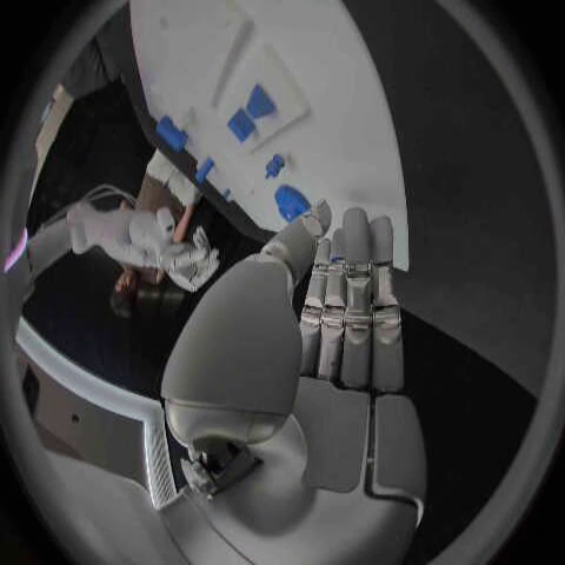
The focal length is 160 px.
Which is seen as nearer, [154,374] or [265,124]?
[265,124]

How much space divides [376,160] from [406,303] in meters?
0.225

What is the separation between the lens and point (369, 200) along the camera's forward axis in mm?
131

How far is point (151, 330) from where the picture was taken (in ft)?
3.654

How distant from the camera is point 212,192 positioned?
0.493 metres

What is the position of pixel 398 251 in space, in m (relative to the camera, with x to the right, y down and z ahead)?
(0.126, -0.028, 0.151)

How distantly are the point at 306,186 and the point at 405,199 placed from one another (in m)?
0.107

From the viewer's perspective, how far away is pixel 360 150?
97 mm

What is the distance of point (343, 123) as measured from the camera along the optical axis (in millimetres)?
88

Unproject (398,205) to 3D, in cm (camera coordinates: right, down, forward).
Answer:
(9.8, -5.3, 11.2)

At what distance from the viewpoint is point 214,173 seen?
0.953ft

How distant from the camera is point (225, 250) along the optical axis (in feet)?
4.381

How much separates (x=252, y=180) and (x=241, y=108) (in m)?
0.124

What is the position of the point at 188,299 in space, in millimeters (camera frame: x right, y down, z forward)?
(-856, 122, 1270)

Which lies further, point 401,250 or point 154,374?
point 154,374

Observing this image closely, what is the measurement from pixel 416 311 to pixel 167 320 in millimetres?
1637

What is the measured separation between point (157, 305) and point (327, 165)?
1.520 m

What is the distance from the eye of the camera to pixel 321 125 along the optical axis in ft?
0.324

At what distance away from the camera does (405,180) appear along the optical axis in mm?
95

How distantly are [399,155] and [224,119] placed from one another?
0.588 ft

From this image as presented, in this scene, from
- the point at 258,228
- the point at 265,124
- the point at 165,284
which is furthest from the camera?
the point at 165,284

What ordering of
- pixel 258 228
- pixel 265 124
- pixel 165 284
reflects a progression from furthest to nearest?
pixel 165 284
pixel 258 228
pixel 265 124

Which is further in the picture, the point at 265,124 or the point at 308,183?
the point at 308,183
